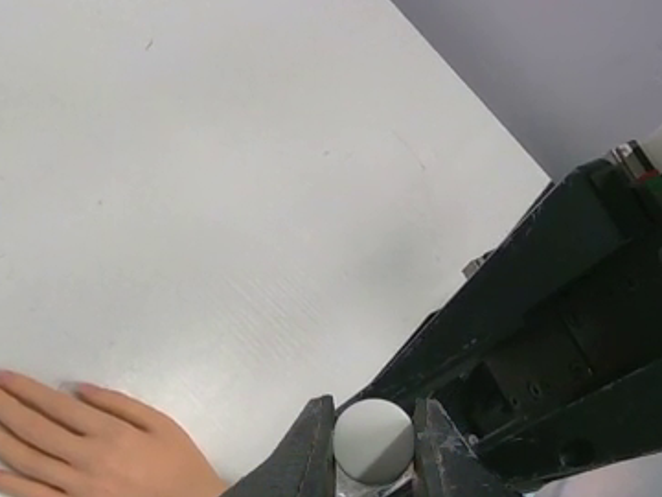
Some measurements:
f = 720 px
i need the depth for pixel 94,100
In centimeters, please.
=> Maybe 59.2 cm.
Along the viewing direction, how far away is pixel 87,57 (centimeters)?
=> Close to 60.5 cm.
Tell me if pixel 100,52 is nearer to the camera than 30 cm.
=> nope
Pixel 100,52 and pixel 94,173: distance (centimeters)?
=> Best guess: 11.2 cm.
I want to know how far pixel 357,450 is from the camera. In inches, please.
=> It's 5.1 in away.
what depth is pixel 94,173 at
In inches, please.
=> Close to 22.2 in.
